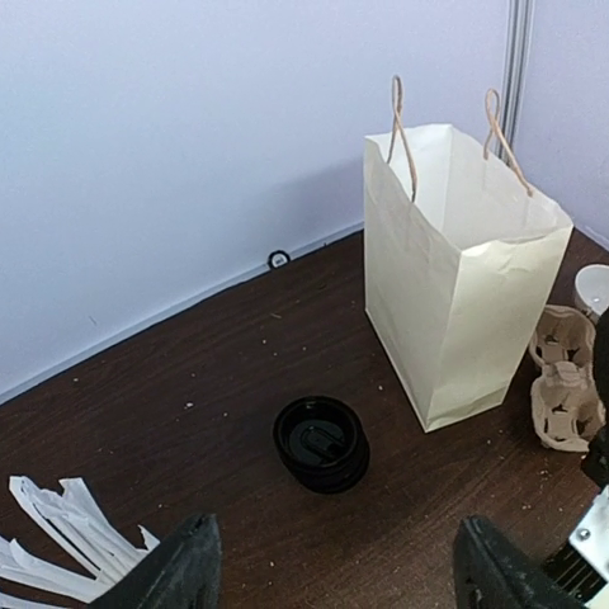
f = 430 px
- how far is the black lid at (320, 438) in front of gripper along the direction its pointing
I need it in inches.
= 11
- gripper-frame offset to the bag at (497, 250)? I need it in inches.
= right 5, up 0, forward 9
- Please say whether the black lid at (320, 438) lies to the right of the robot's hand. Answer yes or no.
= No
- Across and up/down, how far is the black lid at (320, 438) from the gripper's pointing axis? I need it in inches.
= left 1, down 8
